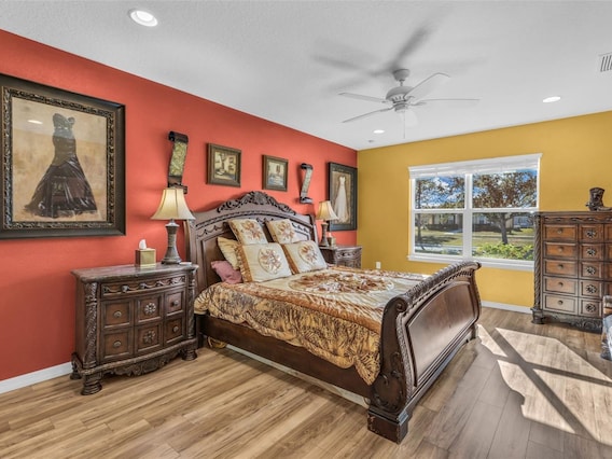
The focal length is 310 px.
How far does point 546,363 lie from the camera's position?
2.78 m

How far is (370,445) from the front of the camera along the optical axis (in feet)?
6.03

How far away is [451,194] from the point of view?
510 cm

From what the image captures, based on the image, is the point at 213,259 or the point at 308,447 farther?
the point at 213,259

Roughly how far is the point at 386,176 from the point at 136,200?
411 centimetres

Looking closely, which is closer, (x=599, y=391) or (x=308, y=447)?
(x=308, y=447)

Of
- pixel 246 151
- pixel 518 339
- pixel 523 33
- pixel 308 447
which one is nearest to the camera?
pixel 308 447

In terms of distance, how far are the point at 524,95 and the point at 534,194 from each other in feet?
5.46

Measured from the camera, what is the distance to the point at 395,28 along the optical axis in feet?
7.32

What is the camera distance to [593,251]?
11.5ft

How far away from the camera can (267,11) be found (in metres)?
2.10

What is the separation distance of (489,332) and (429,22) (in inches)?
129

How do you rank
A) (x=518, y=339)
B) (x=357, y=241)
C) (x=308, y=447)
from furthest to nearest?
1. (x=357, y=241)
2. (x=518, y=339)
3. (x=308, y=447)

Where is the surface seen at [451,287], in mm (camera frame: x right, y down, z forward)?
(1331, 525, 2789)

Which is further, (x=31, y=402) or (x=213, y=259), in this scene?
(x=213, y=259)

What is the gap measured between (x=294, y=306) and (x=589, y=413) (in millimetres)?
2171

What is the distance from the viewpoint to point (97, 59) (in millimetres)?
2825

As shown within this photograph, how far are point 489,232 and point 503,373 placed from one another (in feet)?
8.84

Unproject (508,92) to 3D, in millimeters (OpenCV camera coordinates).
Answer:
(2154, -1462, 3239)

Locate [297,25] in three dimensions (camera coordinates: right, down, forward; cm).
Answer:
(-5, -146, 223)

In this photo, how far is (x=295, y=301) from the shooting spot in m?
2.52

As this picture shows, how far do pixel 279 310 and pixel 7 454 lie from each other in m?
1.75

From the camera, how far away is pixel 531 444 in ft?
5.88
